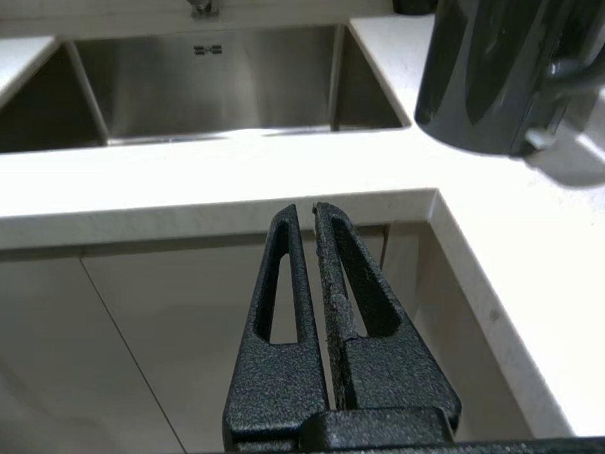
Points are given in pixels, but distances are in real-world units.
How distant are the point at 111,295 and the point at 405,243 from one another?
0.314 metres

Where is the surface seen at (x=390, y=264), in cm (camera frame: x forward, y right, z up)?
(45.5, 9.4, -4.1)

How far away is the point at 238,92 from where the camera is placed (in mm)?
782

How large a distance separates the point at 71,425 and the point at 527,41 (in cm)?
78.7

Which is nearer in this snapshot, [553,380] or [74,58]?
[553,380]

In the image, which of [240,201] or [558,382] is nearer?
[558,382]

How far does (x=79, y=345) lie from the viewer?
0.493 metres

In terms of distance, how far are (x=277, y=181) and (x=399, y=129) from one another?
192 mm

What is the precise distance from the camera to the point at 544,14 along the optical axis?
333mm

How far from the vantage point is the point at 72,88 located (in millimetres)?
695

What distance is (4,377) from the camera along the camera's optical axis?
21.00 inches

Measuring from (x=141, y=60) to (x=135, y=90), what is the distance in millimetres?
59

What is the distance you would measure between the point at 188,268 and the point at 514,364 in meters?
0.295

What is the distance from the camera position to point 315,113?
0.828 metres

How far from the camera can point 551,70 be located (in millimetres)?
351

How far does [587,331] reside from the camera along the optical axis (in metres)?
0.252

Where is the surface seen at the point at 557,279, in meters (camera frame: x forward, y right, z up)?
(0.283, 0.168, -0.035)

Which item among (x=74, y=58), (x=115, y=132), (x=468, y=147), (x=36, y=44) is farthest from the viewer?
(x=115, y=132)

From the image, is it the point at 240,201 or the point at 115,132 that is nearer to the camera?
the point at 240,201

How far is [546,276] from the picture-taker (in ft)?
0.938

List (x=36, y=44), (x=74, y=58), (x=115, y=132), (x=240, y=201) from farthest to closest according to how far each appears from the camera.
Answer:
(x=115, y=132)
(x=74, y=58)
(x=36, y=44)
(x=240, y=201)

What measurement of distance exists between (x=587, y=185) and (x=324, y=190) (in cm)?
22.9

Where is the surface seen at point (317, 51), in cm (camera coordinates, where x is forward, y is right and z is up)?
(75.0, 2.5, 31.6)
